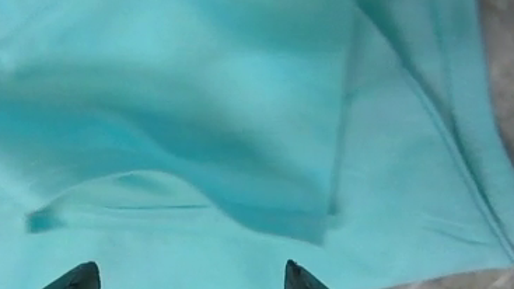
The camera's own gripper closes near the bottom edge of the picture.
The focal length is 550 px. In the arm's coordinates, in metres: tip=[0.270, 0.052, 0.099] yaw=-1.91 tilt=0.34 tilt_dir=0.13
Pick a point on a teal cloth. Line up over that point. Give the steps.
Teal cloth: at (186, 83)
Where the gripper would land: (233, 137)
Gap right in the image ≈ -0.019 m
Gap up in the image ≈ 0.022 m
Image right, in the arm's axes = (cos(yaw), sin(yaw)) = (cos(-1.91), sin(-1.91)) = (-0.333, -0.943)
Image up, in the arm's axes = (-sin(yaw), cos(yaw)) = (0.943, -0.333)
Move = gap right · image right + gap up · image up = -0.019 · (-0.333, -0.943) + 0.022 · (0.943, -0.333) = (0.027, 0.011) m
Goal = tip + move = (0.270, 0.052) + (0.027, 0.011) = (0.297, 0.063) m
Distance to move = √(0.027² + 0.011²) = 0.029 m
Lined up to begin with (within 0.02 m)? 0.029 ≥ 0.02, so no
